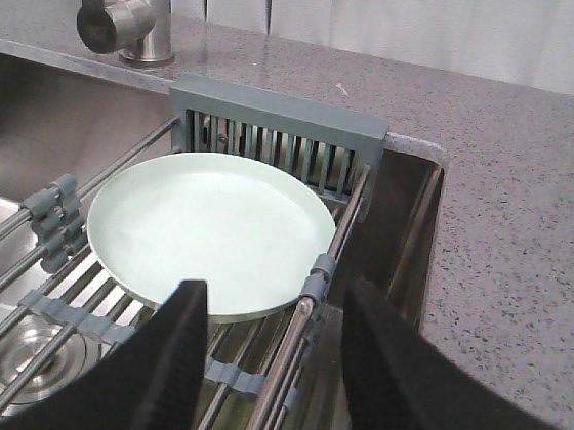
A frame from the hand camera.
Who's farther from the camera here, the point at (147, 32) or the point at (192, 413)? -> the point at (147, 32)
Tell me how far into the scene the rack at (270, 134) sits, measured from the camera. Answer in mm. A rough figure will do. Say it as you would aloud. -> four hundred forty-one millimetres
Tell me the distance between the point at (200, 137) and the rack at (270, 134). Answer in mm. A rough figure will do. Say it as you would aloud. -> seventy-one millimetres
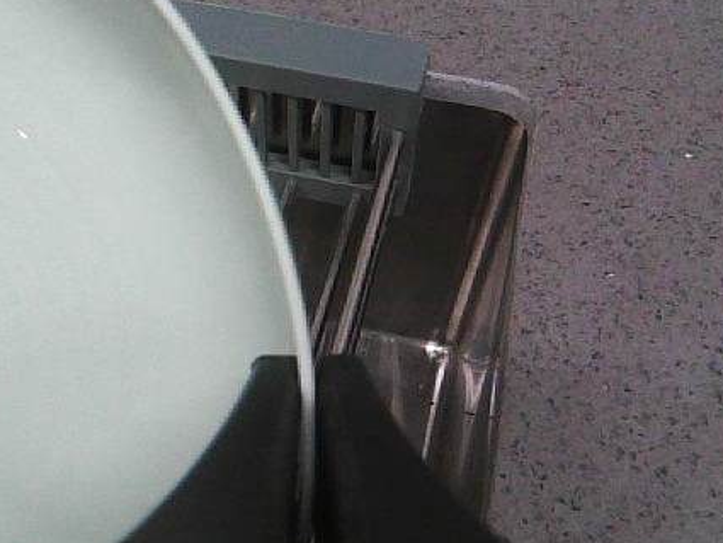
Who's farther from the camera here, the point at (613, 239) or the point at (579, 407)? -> the point at (613, 239)
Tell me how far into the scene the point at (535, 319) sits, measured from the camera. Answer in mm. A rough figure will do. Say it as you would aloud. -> two hundred ninety-seven millimetres
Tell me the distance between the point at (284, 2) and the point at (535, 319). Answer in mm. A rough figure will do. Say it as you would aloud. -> two hundred twenty-two millimetres
